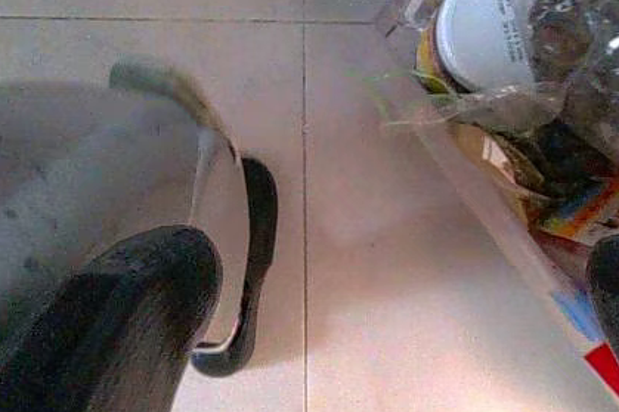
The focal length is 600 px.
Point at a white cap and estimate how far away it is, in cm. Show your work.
Location: (477, 43)
Edge pixels: (436, 42), (514, 23)
Apparent size = sqrt((514 - 436)^2 + (42 - 23)^2) = 80 px
Physical size ≈ 4.4 cm
Distance from the camera = focal length * physical size / apparent size = 600 * 4.4 / 80 = 33.0 cm
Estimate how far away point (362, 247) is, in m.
0.586
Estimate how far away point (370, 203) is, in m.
0.587
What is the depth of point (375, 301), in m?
0.584
